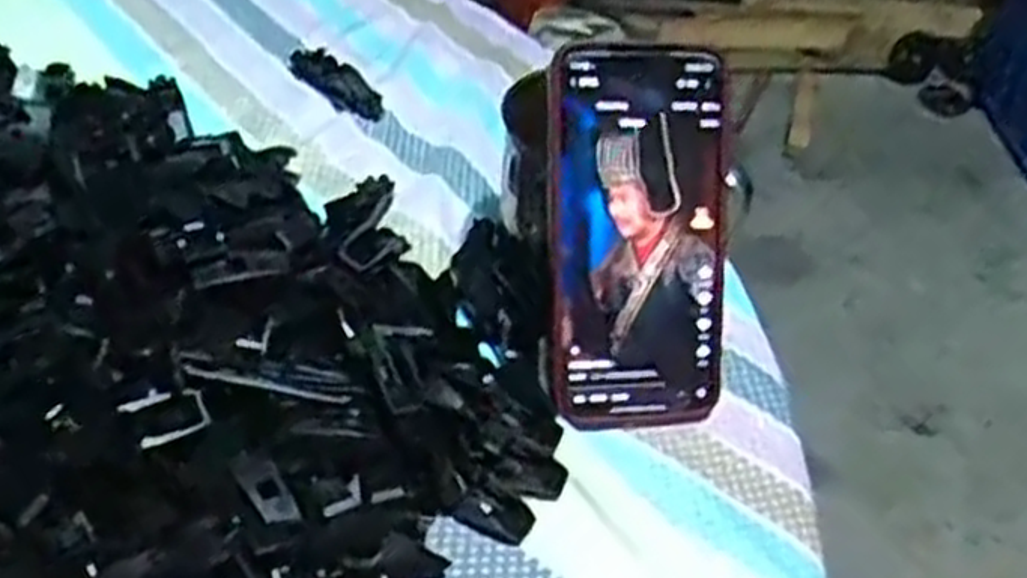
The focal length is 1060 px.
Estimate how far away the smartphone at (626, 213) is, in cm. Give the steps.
Opposite edges: (636, 44), (636, 428)
Physical span across the line of sight ≈ 16.4 cm
Span in pixels = 428 − 44 = 384 px
Distance from the camera = focal length × physical span / span in pixels = 1060 × 16.4 / 384 = 45.3 cm
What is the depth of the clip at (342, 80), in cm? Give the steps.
Opposite edges: (294, 50), (381, 117)
Physical span across the line of sight ≈ 6.5 cm
Span in pixels = √((381 − 294)² + (117 − 50)²) = 110 px
Distance from the camera = focal length × physical span / span in pixels = 1060 × 6.5 / 110 = 62.6 cm
